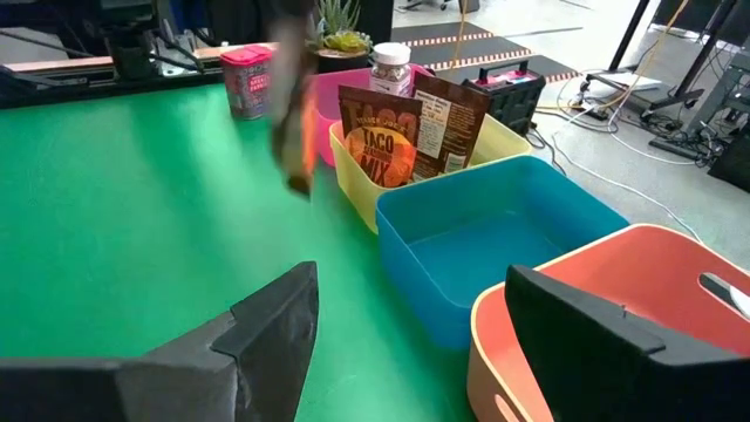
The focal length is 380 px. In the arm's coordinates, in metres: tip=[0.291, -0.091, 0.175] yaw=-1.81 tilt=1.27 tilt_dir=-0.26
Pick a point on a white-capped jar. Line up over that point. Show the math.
White-capped jar: at (389, 63)
Spot straight below the gripper: below the picture
Offset right in the picture ≈ 0.003 m
Offset up in the picture ≈ 0.395 m
Picture right, in the arm's axes = (cos(yaw), sin(yaw)) = (cos(-1.81), sin(-1.81)) = (-0.237, -0.972)
Picture up, in the arm's axes = (-sin(yaw), cos(yaw)) = (0.972, -0.237)
Move = offset right · picture right + offset up · picture up = 0.003 · (-0.237, -0.972) + 0.395 · (0.972, -0.237) = (0.383, -0.097) m
Target = tip + move = (0.291, -0.091) + (0.383, -0.097) = (0.674, -0.188) m
Length of the move = √(0.383² + (-0.097)²) = 0.395 m
Lined up before the move (within 0.02 m)? 0.395 ≥ 0.02, so no
